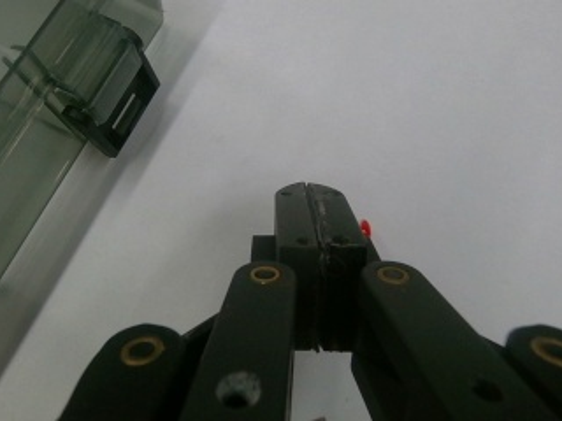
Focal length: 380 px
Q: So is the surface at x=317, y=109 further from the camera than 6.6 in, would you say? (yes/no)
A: no
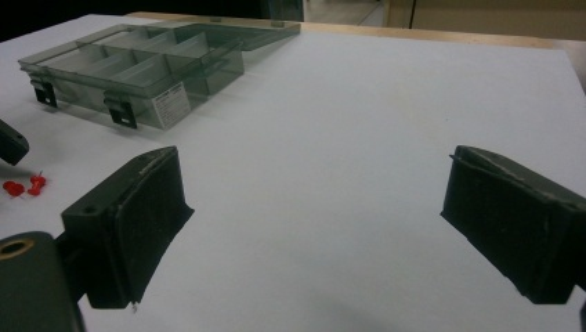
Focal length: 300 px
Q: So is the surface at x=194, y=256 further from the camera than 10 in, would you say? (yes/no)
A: no
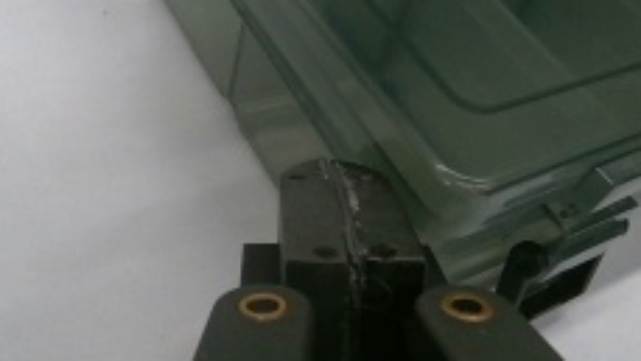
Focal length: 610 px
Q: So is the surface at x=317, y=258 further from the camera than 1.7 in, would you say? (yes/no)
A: yes
